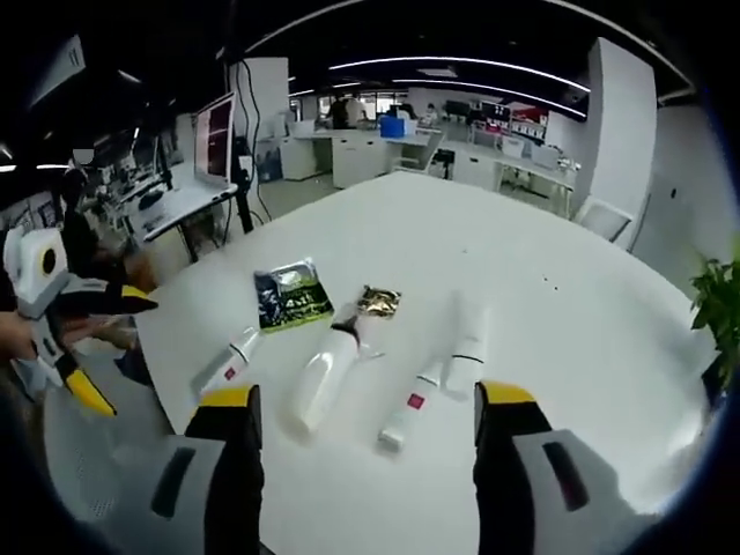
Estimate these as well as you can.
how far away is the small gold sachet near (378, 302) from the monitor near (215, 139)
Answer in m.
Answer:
Close to 0.588 m.
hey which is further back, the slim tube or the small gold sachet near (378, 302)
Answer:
The small gold sachet is the more distant one.
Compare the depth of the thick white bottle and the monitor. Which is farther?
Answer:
The monitor is deeper.
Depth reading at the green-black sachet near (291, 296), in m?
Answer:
Depth: 0.391 m.
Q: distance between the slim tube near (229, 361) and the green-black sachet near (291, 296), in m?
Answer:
0.159 m
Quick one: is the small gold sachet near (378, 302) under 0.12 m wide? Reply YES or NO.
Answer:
YES
